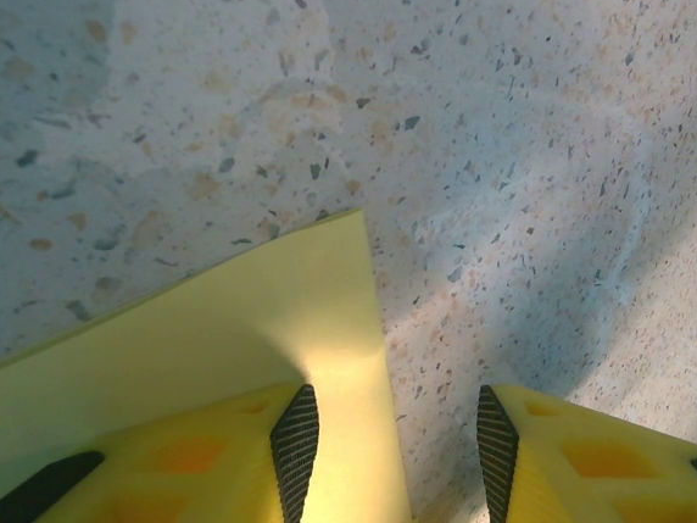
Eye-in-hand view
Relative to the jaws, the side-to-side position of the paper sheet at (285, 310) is 1.9 centimeters to the left.
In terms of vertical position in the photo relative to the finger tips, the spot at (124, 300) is further up.
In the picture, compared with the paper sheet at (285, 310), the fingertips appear lower.
